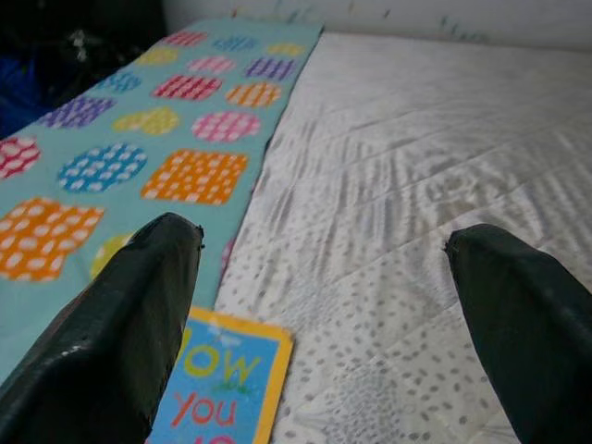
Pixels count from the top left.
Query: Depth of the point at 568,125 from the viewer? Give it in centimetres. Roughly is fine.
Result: About 77 cm from the camera.
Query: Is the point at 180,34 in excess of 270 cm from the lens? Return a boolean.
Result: False
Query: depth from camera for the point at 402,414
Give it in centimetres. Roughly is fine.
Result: I'd say 32 cm.
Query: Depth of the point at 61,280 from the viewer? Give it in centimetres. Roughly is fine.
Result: Looks like 42 cm.
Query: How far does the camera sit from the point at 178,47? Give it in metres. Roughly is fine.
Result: That's 1.06 m.
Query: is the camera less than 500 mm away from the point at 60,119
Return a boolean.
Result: False
